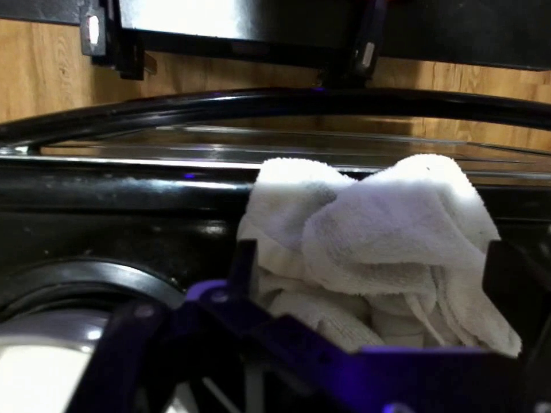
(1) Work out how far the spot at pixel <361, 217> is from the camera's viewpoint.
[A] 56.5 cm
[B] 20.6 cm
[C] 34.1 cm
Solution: [B] 20.6 cm
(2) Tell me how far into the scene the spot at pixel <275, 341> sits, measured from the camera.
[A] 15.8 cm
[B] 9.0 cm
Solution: [B] 9.0 cm
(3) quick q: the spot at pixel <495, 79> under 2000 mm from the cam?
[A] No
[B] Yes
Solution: [B] Yes
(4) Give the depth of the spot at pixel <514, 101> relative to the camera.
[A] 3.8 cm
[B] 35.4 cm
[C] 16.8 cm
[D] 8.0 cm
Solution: [B] 35.4 cm
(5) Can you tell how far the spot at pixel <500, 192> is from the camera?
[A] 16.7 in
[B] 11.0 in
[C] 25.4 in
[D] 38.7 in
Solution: [B] 11.0 in
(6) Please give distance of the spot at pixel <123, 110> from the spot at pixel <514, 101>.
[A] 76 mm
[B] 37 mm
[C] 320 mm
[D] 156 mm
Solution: [C] 320 mm
